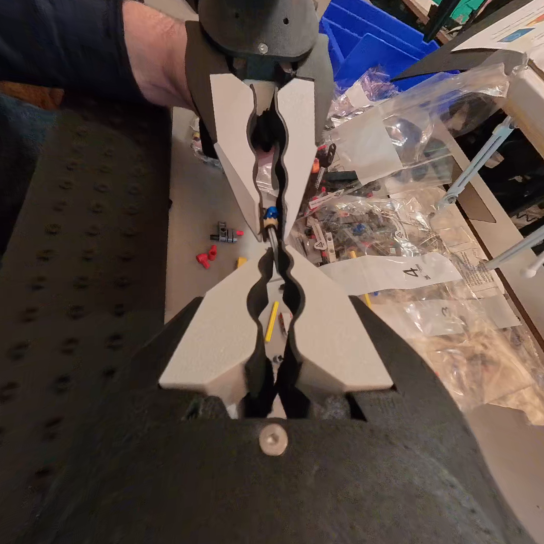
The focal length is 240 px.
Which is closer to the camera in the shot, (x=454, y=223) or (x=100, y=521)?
(x=100, y=521)

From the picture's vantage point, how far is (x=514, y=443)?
0.251 m

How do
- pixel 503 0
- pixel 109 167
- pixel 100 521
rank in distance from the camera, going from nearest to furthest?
1. pixel 100 521
2. pixel 109 167
3. pixel 503 0

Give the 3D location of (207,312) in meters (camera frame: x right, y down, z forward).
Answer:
(-0.023, 0.015, 0.087)

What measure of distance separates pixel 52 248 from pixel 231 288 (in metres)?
0.159

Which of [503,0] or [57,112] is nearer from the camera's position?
[57,112]

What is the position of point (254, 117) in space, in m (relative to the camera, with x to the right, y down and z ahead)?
(-0.011, -0.098, 0.154)

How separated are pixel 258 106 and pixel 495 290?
1.198ft

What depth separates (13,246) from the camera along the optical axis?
6.58 inches

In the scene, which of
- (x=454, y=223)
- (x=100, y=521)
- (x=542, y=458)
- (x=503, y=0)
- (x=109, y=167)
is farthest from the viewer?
(x=503, y=0)

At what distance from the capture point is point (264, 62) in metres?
0.152

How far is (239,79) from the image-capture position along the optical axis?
15.6 centimetres

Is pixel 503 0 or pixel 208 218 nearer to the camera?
pixel 208 218

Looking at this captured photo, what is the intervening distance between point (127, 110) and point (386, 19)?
648 mm

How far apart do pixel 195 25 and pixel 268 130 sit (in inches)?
2.71

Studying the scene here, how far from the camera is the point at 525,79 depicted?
0.853 feet

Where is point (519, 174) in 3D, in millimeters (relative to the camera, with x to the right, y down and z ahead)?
(1599, -630, 1531)

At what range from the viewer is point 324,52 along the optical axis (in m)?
0.157

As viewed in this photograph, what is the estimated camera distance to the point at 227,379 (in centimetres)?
6.6

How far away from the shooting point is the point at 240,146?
0.148m

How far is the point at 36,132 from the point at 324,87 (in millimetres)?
427

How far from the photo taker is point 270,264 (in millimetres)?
123

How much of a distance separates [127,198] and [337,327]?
212 millimetres
